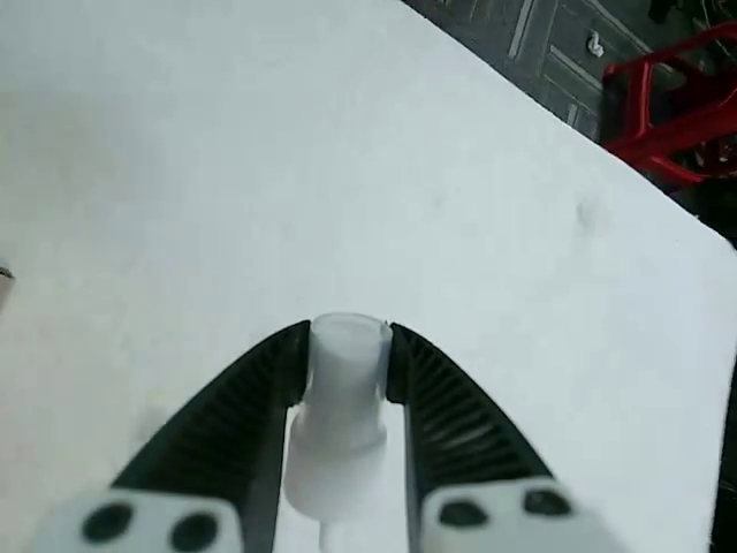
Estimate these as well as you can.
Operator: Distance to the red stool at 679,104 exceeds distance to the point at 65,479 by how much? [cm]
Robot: By about 140.3 centimeters.
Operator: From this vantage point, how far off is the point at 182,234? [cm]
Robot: About 26.5 centimeters.
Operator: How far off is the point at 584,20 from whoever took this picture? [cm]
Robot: 150.0 centimeters.
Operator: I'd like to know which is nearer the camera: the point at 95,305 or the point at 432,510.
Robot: The point at 432,510.
